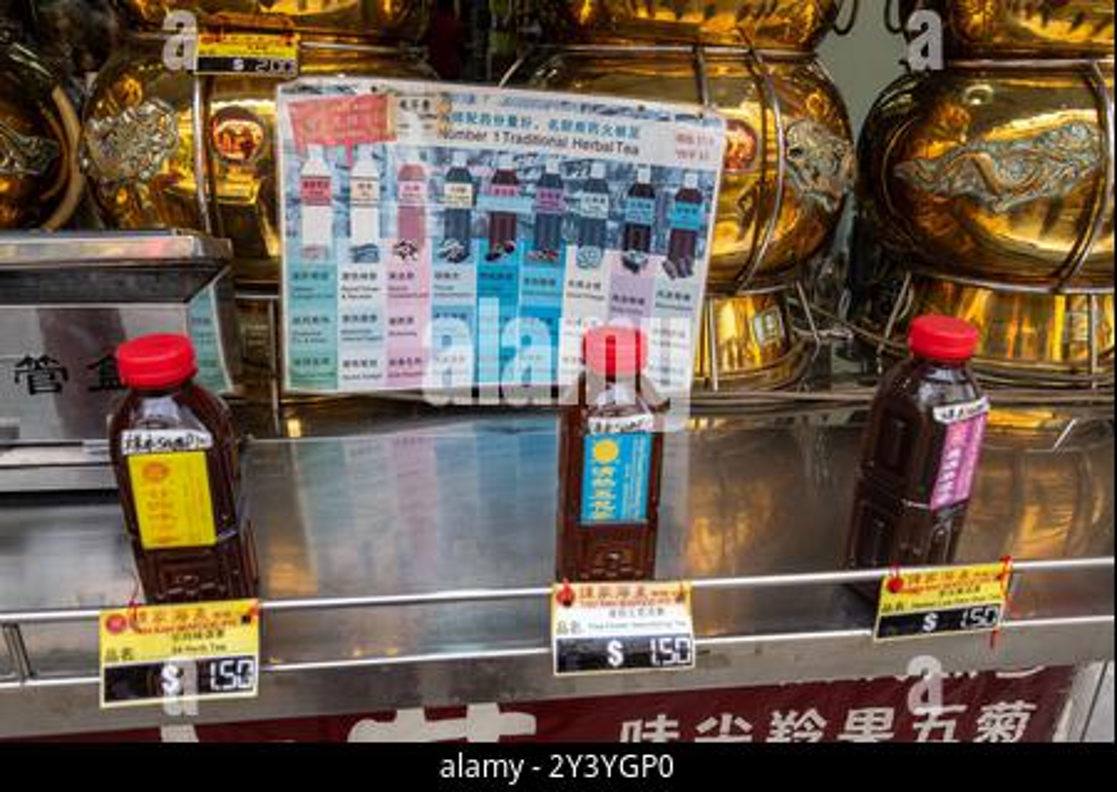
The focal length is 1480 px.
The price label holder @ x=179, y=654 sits 79.8cm from the camera.
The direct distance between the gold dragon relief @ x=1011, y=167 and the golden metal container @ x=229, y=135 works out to 53.6cm.
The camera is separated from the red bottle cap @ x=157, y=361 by 76.4cm.
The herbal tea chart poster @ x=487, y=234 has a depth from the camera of 102.1cm.
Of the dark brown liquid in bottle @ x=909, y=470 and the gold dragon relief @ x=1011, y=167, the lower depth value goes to the dark brown liquid in bottle.
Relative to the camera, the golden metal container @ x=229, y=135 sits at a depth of 98.5cm.
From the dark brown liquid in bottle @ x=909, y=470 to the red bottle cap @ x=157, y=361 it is 42.1cm.
